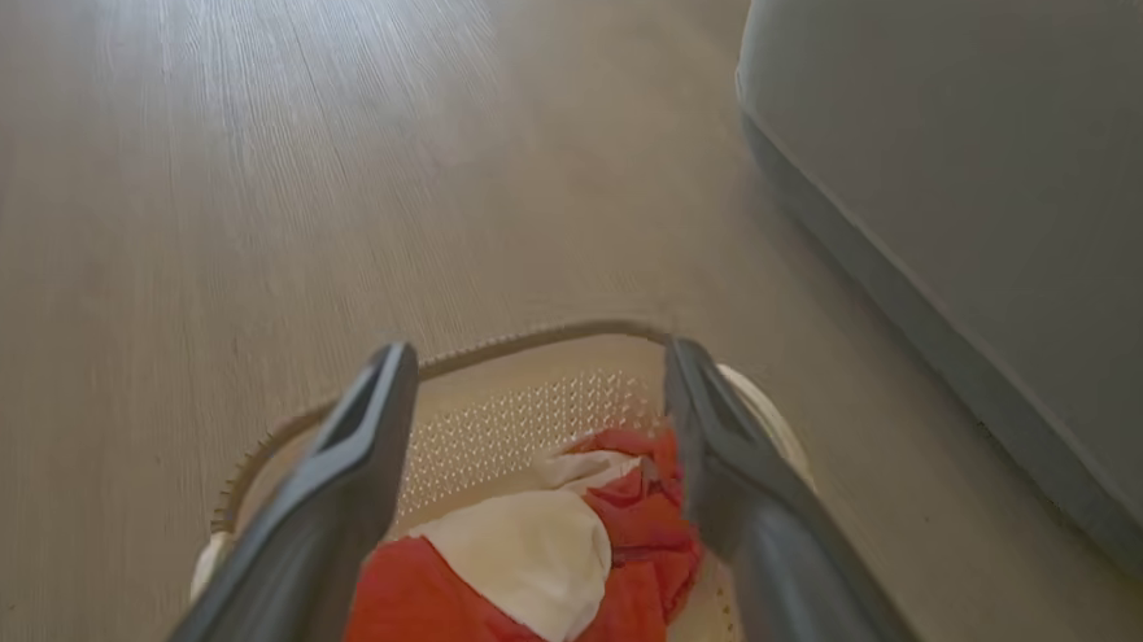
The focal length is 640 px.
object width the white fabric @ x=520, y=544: 9.5 cm
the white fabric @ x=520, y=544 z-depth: 37.4 cm
